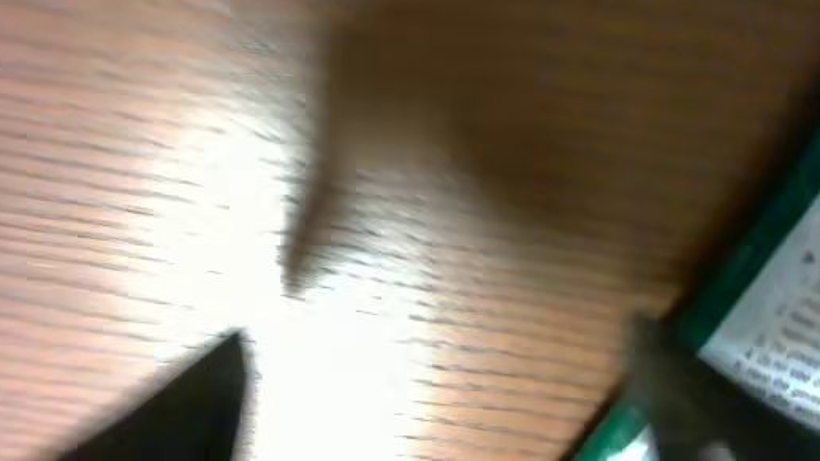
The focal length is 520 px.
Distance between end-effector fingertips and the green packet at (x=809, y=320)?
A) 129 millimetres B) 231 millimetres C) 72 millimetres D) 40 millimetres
C
